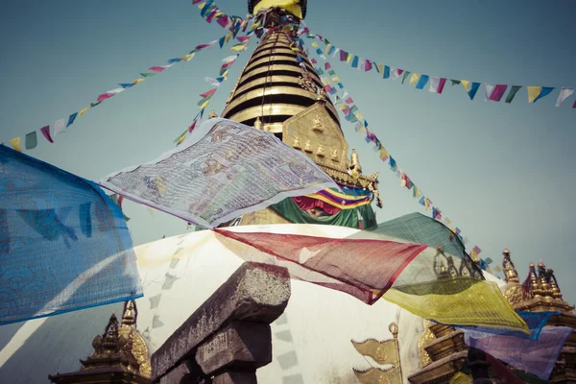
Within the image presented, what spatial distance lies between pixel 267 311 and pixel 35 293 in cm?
146

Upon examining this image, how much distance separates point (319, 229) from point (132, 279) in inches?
236

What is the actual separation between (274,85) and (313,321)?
9703mm

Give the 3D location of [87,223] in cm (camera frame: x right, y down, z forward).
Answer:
(-143, 22, 322)

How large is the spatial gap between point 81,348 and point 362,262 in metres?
4.66

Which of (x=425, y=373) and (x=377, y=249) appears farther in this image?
(x=425, y=373)

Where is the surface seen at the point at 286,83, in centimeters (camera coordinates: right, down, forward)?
(-5, -347, 1434)

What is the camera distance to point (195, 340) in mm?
3348

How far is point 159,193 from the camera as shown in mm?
3252

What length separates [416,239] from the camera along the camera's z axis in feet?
10.5

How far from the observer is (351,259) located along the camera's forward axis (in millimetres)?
2818

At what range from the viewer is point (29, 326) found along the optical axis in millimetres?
6730

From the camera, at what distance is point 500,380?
175 inches

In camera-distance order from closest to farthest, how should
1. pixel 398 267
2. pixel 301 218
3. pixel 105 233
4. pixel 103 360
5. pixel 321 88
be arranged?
pixel 398 267
pixel 105 233
pixel 103 360
pixel 301 218
pixel 321 88

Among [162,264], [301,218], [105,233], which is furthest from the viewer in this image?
[301,218]

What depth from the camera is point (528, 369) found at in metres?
3.68

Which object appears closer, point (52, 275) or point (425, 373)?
point (52, 275)

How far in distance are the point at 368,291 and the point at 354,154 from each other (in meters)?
9.79

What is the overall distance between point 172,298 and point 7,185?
368cm

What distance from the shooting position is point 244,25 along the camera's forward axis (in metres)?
13.6

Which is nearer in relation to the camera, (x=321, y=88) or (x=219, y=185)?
(x=219, y=185)

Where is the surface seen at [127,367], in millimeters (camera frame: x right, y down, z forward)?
(-1742, 1898, 4883)

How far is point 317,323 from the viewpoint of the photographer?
6.00 metres
